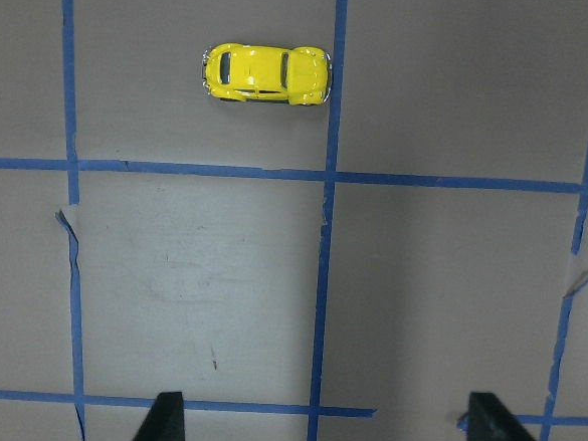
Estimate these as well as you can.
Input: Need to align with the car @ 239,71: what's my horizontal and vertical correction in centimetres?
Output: 5.4 cm to the left, 16.9 cm up.
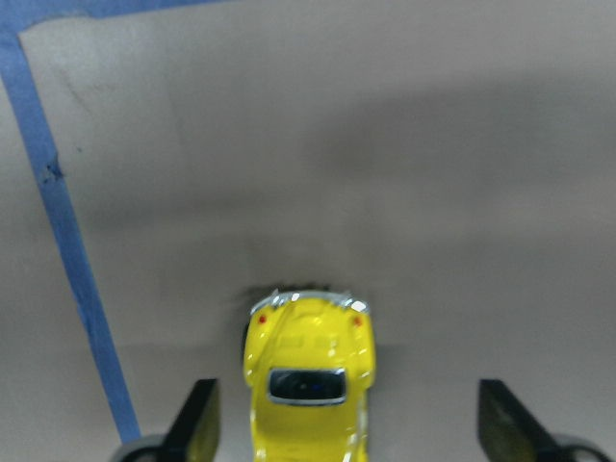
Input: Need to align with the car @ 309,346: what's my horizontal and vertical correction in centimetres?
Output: 1.3 cm to the left, 2.2 cm up.
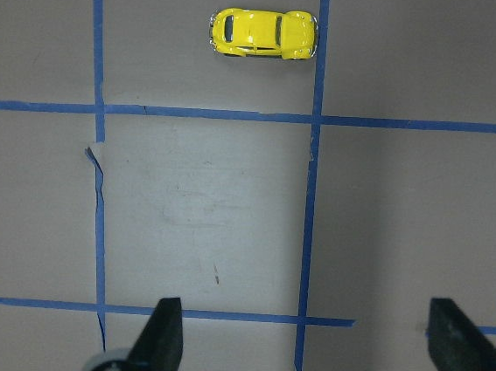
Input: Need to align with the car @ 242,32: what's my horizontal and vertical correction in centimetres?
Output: 4.3 cm to the left, 16.0 cm up.
